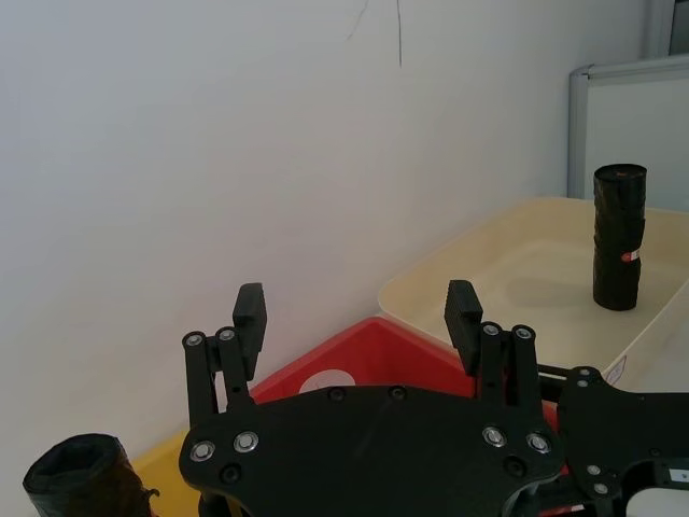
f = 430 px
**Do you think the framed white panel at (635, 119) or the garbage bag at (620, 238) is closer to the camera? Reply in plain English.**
Of the framed white panel at (635, 119) and the garbage bag at (620, 238), the shallower in depth is the garbage bag.

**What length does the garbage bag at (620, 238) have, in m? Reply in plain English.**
Based on the photo, the length of the garbage bag at (620, 238) is estimated at 0.163 m.

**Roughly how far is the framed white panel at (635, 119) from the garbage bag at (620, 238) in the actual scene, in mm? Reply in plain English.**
From the framed white panel at (635, 119) to the garbage bag at (620, 238) it is 384 mm.

